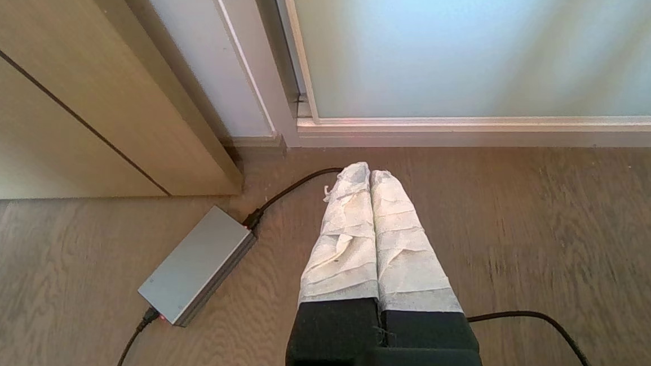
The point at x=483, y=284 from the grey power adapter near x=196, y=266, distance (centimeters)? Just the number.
52.4
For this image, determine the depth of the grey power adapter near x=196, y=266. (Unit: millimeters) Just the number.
661
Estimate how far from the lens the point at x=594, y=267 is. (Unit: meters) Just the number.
0.647
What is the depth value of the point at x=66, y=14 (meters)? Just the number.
0.369
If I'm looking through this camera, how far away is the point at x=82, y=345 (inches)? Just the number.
27.0
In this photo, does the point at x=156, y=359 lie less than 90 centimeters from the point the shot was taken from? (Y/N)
Y
